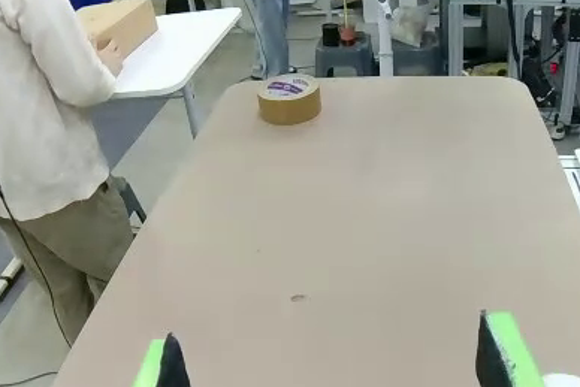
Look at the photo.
Question: Compare the depth of the cardboard box and the tape. Which is farther?
Answer: The cardboard box.

Question: Set the gripper width for the tape: how wide is it?
Answer: 11.0 centimetres.

Question: I want to know how far the cardboard box seen at column 118, row 27 is from the tape seen at column 292, row 99.
Answer: 68.3 centimetres.

